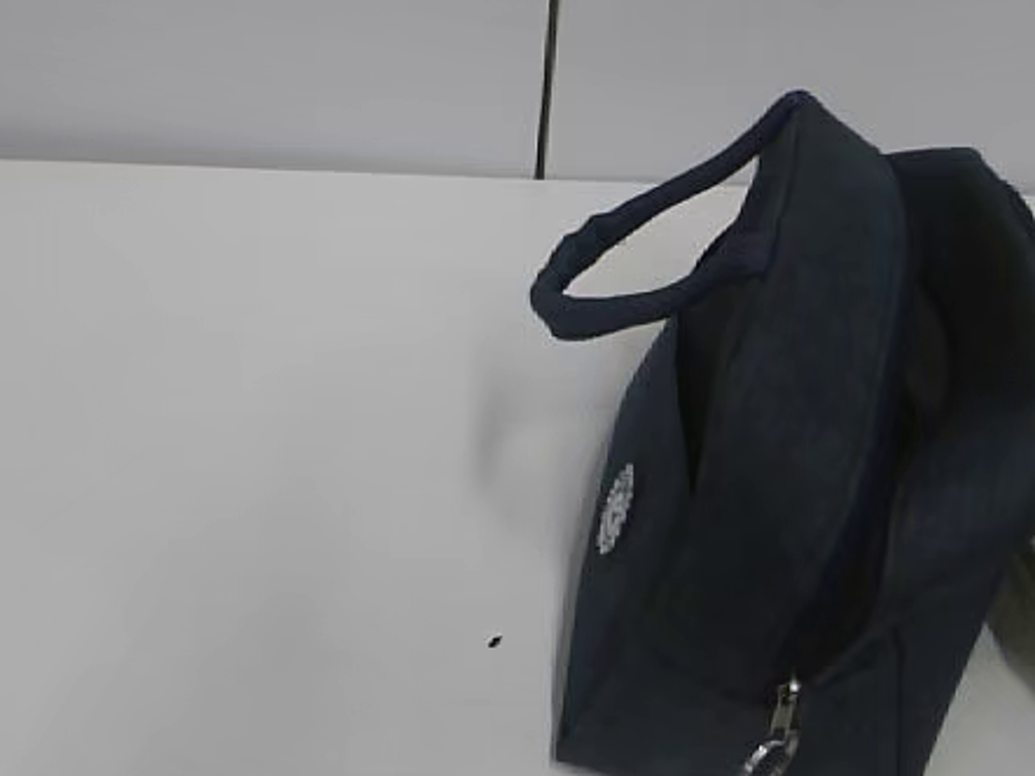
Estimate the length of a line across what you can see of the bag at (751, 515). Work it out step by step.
Real size ~ 23.1 cm
Opposite edges: (559, 715), (1034, 223)
Size in the image = sqrt((1034 - 559)**2 + (715 - 223)**2) = 684 px
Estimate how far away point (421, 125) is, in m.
0.726
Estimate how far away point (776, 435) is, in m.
0.325
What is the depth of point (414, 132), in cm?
72.9
